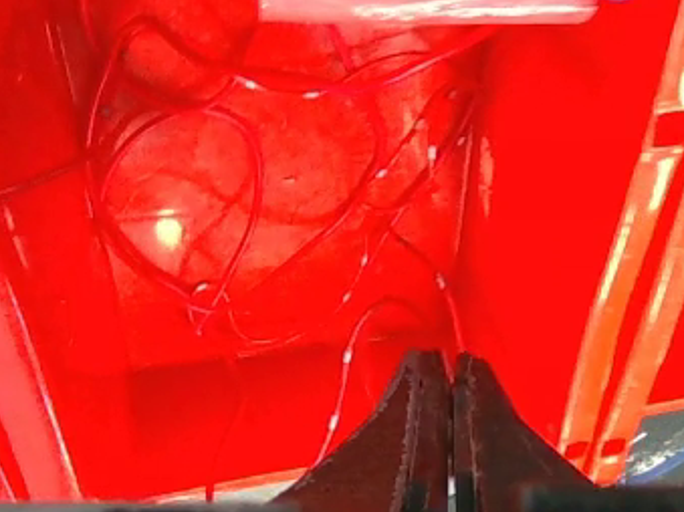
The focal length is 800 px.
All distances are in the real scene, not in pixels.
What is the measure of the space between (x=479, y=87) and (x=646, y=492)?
17.8 centimetres

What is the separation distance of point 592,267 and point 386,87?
7.7 centimetres

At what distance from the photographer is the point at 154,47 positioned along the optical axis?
0.609 ft

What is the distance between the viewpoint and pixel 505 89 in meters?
0.185

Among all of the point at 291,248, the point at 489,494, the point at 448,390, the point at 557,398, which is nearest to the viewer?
the point at 489,494

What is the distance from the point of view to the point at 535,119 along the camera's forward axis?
169 mm

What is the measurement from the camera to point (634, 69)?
5.03 inches

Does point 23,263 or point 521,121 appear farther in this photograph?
point 521,121

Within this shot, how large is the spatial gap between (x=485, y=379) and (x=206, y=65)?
0.352ft

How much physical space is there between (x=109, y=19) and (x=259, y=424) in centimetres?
11.6

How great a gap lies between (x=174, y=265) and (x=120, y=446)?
0.049 m

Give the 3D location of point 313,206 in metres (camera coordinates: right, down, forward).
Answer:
(-0.007, -0.013, 0.221)

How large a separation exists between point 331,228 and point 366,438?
0.432 feet

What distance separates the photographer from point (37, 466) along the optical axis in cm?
15.1

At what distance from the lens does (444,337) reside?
25.7 centimetres

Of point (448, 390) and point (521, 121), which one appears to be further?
point (521, 121)

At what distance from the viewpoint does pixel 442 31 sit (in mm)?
194

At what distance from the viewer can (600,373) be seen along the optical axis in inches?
6.62

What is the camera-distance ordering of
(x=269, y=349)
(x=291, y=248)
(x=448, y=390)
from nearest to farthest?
(x=448, y=390)
(x=291, y=248)
(x=269, y=349)

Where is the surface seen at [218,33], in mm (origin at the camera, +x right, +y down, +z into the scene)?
(-27, -51, 187)

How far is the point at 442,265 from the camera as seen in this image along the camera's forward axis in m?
0.242

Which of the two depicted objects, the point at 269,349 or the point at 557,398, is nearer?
the point at 557,398

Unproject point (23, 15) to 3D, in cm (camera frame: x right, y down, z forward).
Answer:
(-5.6, -4.3, 15.1)
